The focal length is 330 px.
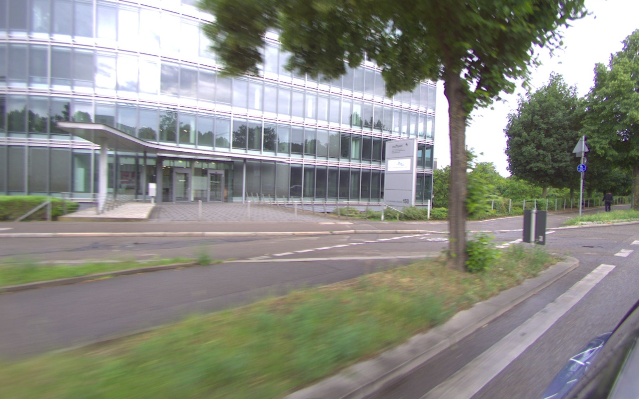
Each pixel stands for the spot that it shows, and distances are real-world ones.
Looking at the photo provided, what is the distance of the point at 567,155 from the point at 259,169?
2665cm

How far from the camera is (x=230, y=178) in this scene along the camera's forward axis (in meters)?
28.4

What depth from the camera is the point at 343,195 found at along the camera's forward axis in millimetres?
34730

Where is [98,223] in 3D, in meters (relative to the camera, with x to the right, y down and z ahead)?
(-8.89, 1.11, 13.58)

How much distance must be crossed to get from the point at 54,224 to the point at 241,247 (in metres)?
9.26

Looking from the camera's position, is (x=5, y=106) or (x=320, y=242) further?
(x=5, y=106)

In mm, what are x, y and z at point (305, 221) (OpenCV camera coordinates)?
(-432, 1146, 15105)

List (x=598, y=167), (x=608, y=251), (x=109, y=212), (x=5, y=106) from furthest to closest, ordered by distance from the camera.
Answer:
(x=598, y=167)
(x=5, y=106)
(x=109, y=212)
(x=608, y=251)

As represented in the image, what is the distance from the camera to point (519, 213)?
69.9ft

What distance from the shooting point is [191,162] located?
27.6 metres

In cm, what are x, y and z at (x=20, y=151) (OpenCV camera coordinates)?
(-2115, -309, 2368)

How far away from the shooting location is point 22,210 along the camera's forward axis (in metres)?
14.2

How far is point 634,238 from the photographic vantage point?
11.3 meters

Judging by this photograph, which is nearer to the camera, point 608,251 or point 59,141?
point 608,251

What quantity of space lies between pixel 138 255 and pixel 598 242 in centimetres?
1330

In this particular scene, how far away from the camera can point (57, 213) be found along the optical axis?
589 inches

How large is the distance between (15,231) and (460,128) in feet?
47.7

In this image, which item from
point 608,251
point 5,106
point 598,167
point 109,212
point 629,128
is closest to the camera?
point 608,251

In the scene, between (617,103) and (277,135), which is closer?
(617,103)

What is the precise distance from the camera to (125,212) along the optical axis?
16.1 meters

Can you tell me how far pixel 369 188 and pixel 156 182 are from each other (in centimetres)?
2154

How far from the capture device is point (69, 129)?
14.7 meters

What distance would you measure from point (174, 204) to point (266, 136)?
1520 centimetres
